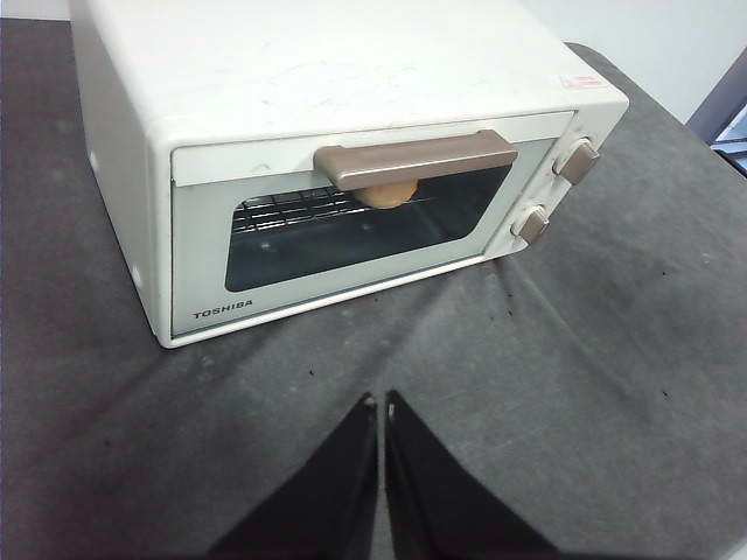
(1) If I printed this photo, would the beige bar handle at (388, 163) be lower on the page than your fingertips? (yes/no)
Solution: No
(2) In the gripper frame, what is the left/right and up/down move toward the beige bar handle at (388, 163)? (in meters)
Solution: Right by 0.003 m, up by 0.030 m
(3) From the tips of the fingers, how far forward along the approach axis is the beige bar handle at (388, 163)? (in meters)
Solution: 0.181 m
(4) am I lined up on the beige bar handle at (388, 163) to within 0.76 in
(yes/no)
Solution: No
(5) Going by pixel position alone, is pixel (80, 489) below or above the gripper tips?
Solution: Below
